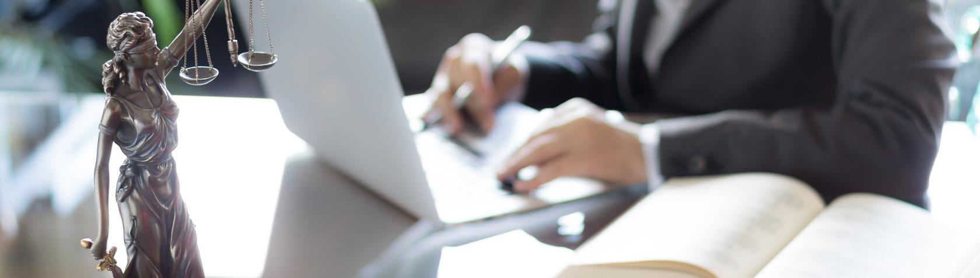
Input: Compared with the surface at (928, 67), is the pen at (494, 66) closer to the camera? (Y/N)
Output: N.
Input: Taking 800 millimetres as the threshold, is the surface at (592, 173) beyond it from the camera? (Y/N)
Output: N.
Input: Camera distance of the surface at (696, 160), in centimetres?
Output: 56.0 centimetres.
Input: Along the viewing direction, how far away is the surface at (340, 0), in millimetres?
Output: 432 millimetres.
